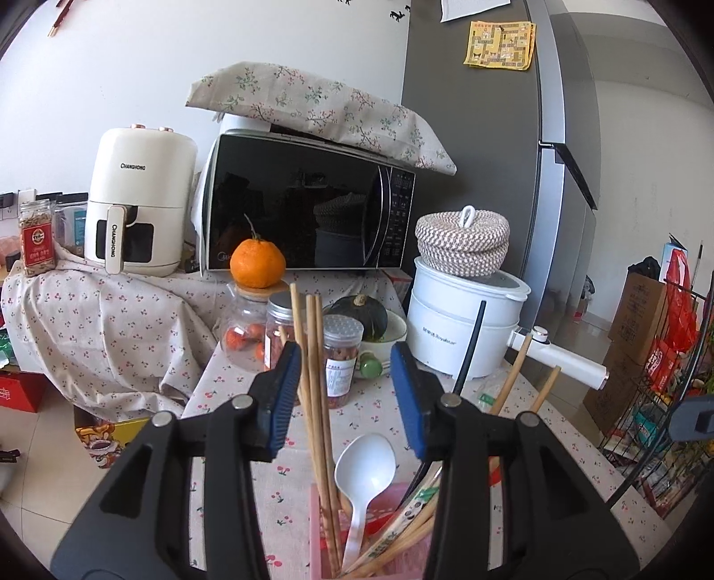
Give the depth of the spot at pixel (288, 109) relative to the camera. (Unit: cm) Roughly is fine. Format: JSON
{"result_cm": 40}
The spot at pixel (268, 171) or the spot at pixel (375, 397): which one is nearer the camera? Format: JSON
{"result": "spot at pixel (375, 397)"}
Determine whether the spot at pixel (151, 117) is located at a distance greater than 100 cm from the camera. Format: JSON
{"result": false}
